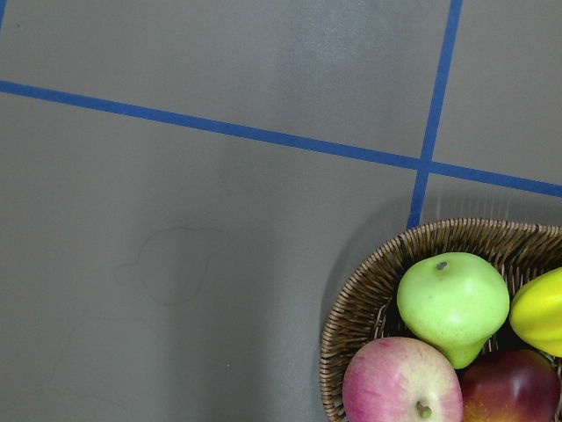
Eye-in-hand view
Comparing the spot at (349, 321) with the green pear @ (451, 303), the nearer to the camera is the green pear @ (451, 303).
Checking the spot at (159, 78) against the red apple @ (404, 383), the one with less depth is the red apple @ (404, 383).
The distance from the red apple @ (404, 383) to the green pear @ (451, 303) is 2.5in.
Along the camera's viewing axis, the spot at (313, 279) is 14.0in out.
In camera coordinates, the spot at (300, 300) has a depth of 14.0in.
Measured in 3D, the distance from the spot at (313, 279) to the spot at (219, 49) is 8.6in.
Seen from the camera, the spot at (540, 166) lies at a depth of 13.8in.
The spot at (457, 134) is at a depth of 13.8in.
